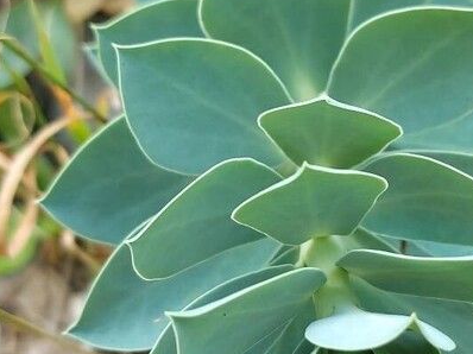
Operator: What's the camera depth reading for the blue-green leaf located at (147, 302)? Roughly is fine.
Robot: Approximately 28 centimeters
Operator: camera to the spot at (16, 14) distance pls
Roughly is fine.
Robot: Approximately 37 centimeters
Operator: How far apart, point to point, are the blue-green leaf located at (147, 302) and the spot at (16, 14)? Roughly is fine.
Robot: Approximately 13 centimeters
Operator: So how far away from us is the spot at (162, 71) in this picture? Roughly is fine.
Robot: Approximately 26 centimeters
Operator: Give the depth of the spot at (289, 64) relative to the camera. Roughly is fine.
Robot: Approximately 29 centimeters
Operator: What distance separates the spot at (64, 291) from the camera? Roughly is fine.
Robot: Approximately 38 centimeters
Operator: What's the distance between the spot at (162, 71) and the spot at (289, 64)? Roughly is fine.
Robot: Approximately 4 centimeters
